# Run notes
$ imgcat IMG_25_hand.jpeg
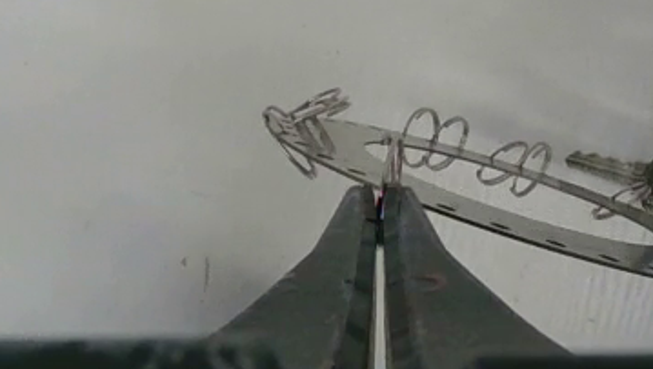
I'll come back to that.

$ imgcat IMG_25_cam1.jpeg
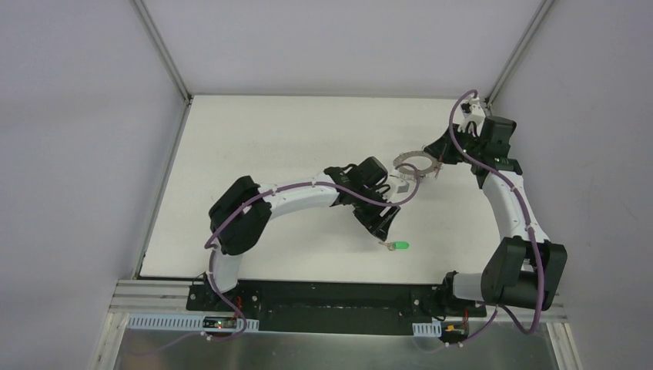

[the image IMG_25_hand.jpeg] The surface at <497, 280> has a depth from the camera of 33.3 centimetres.
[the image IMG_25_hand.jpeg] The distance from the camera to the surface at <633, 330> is 30.1 centimetres.
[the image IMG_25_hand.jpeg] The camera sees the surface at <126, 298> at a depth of 45.1 centimetres.
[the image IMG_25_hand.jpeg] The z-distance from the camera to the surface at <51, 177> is 49.3 centimetres.
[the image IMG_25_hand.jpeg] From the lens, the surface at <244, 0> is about 41.8 centimetres away.
